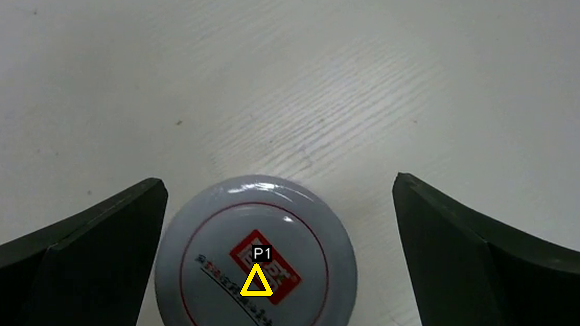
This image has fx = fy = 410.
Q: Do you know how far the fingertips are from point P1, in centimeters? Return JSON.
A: {"estimate_cm": 3.8}
